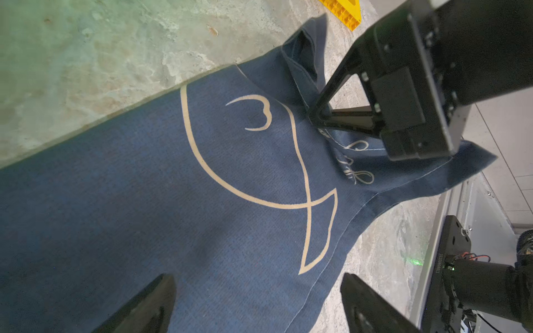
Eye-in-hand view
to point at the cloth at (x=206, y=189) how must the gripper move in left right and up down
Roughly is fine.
Move the gripper 44 mm to the left and 9 mm up.
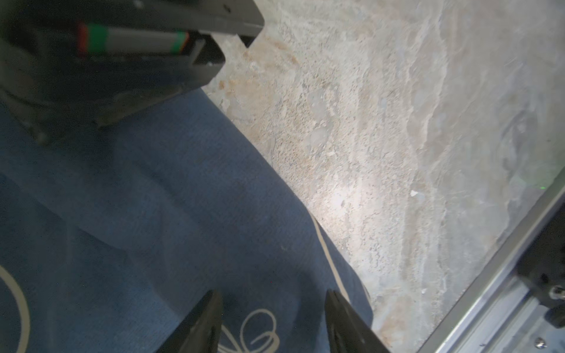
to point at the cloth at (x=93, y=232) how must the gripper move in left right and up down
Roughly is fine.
Move the gripper 104 mm to the left and 14 mm up.
